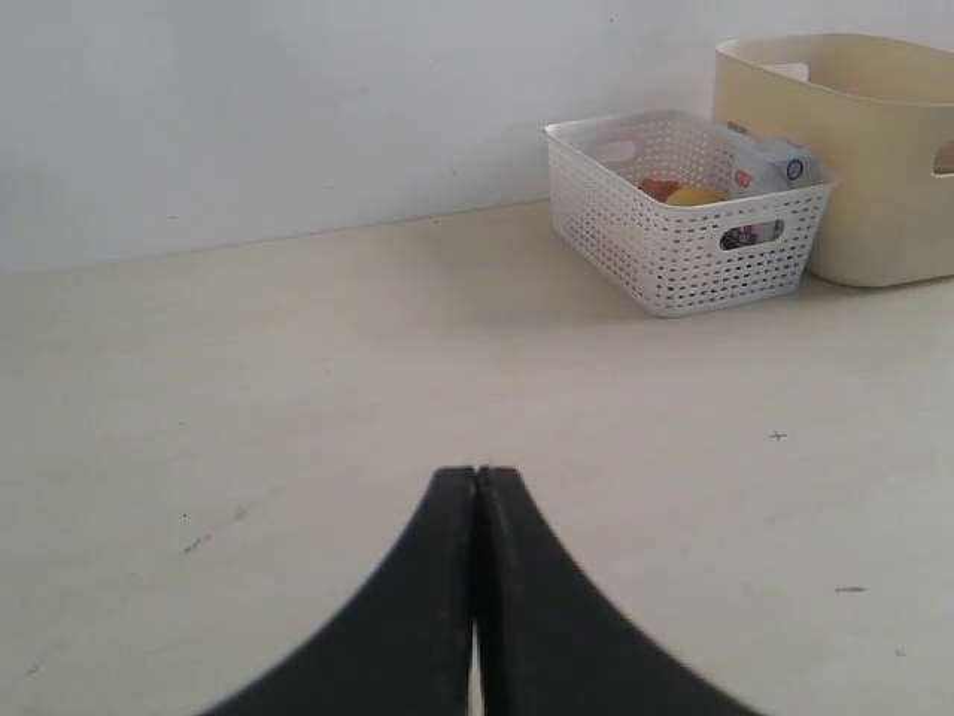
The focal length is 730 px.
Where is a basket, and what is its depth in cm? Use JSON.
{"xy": [661, 252], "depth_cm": 51.9}
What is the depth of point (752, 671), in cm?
30.3
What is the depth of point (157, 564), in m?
0.36
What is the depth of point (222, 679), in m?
0.30
